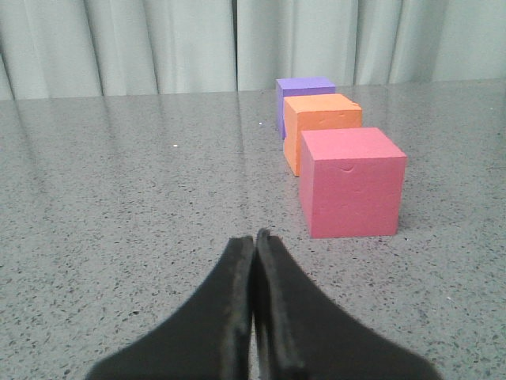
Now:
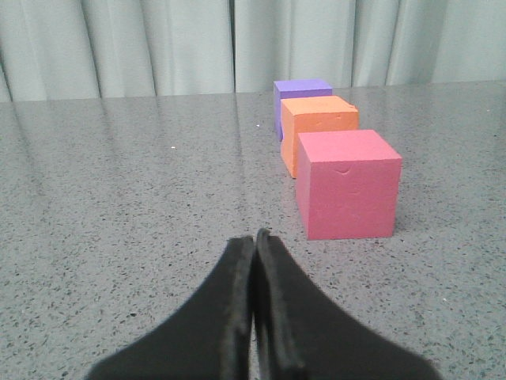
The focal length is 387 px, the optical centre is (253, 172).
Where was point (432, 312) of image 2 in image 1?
[437, 310]
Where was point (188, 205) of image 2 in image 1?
[190, 203]
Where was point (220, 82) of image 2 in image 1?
[222, 80]
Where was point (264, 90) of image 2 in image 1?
[266, 88]
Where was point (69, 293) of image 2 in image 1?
[71, 291]
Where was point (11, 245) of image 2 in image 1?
[13, 242]
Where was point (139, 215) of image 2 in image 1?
[141, 213]
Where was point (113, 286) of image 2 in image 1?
[115, 284]
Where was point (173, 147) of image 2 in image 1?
[175, 145]
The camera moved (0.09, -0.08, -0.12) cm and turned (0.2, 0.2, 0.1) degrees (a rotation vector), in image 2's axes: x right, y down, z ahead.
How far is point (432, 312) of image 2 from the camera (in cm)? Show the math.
In image 1: (437, 310)
Lens distortion: small
Without the rotation = (437, 310) rotated by (-0.2, -0.2, -0.1) degrees = (436, 311)
Shift in x = 436 − 432 = 4 px, too small to triangulate
Depth by eye ≈ 20.8 cm
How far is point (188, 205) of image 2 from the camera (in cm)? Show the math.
In image 1: (190, 203)
Lens distortion: small
Without the rotation = (190, 203) rotated by (-0.2, -0.2, -0.1) degrees = (189, 204)
Shift in x = 189 − 188 = 1 px, too small to triangulate
Depth by eye ≈ 32.6 cm
